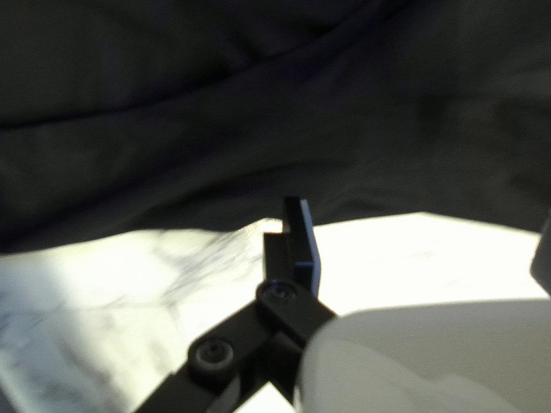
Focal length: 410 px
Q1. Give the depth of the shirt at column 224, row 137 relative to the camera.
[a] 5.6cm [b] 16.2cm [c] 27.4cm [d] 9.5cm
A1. [c]

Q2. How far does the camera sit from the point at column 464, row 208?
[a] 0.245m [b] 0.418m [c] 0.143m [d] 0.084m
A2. [a]

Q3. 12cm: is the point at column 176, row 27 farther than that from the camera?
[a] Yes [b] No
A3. [a]

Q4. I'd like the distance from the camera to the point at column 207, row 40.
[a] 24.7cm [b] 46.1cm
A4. [a]

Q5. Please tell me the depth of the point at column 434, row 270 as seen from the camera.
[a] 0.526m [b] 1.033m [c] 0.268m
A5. [c]

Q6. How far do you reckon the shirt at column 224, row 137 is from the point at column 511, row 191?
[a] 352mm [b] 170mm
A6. [b]

